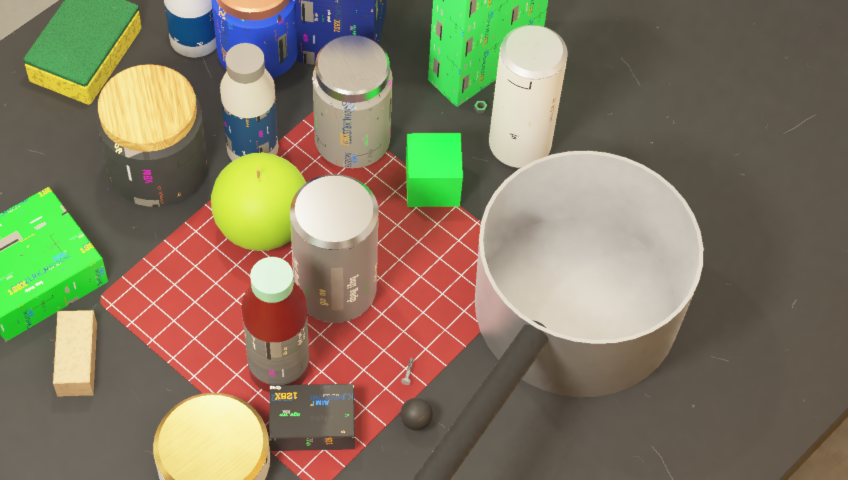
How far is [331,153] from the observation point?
4.656 feet

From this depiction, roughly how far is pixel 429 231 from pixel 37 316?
0.321m

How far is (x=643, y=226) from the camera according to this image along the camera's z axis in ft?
4.551

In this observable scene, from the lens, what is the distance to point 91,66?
1.442 metres

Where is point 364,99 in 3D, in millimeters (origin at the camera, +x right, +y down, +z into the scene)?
(-47, -111, 1353)

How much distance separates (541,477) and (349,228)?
240 mm

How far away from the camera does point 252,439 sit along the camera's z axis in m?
1.268

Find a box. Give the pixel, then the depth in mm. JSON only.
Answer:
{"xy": [311, 417], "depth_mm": 1290}

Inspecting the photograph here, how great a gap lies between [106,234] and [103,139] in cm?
8.6

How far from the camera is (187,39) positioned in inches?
57.87

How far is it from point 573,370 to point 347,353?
0.594 ft

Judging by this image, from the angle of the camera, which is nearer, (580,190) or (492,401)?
(492,401)

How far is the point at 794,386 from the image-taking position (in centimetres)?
134.8

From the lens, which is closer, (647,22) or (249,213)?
(249,213)

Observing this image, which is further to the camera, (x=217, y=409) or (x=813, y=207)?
(x=813, y=207)

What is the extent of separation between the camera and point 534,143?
55.51 inches

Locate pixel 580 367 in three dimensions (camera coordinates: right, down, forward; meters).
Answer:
(0.118, 0.096, 1.289)

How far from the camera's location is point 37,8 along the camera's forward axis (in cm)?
237.3

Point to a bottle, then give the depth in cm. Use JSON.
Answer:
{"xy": [248, 103], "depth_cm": 135.6}
